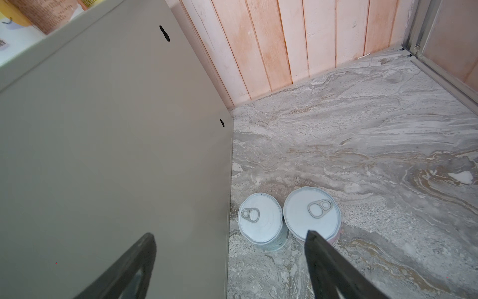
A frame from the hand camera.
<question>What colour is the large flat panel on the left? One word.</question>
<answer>Grey</answer>
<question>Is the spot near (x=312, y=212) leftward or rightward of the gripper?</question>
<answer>Right</answer>
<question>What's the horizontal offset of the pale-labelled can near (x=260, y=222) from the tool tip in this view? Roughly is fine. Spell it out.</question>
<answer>Right five centimetres</answer>
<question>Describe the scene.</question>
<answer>Two cans with ring-pull lids stand side by side on a grey marbled surface. A large plain panel fills the left side, with some colourful items partly visible above it in the corner. Pale wooden boards line the back, and two dark gripper fingers show at the bottom.</answer>
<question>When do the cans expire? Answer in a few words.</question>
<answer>Can't tell from the photo.</answer>
